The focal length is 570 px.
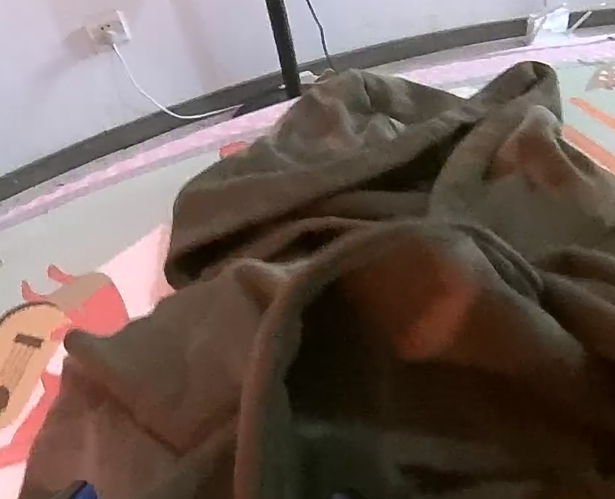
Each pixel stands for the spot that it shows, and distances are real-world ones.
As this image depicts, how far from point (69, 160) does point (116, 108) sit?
175mm

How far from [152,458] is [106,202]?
0.947 feet

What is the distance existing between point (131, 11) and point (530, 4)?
1.178 metres

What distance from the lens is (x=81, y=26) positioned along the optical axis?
1154 millimetres

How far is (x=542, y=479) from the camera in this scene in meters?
0.207

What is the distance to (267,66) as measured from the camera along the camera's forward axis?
4.597 feet

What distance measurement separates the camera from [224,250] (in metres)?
0.342

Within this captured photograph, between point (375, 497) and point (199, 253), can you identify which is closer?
point (375, 497)

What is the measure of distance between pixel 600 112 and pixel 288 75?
843mm

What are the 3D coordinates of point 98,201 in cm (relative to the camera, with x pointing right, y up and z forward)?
(-17.6, 4.5, 46.4)

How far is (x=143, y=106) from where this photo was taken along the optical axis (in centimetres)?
133.5

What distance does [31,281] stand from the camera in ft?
1.318

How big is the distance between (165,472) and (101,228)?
26.7 cm

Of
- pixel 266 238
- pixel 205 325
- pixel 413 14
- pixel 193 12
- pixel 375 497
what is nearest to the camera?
pixel 375 497

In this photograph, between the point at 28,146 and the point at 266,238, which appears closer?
the point at 266,238

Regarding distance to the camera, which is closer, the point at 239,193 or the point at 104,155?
the point at 239,193

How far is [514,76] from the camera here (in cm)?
41.5

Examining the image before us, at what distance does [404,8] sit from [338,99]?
116.5 centimetres

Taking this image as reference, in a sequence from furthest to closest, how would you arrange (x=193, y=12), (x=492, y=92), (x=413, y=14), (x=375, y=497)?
(x=413, y=14) → (x=193, y=12) → (x=492, y=92) → (x=375, y=497)

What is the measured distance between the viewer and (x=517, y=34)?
1.613 metres

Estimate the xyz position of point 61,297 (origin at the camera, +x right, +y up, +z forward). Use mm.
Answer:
(-174, -30, 378)

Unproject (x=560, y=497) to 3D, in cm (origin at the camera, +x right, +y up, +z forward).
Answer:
(10.8, -9.4, 20.0)

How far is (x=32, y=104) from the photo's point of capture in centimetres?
120.9
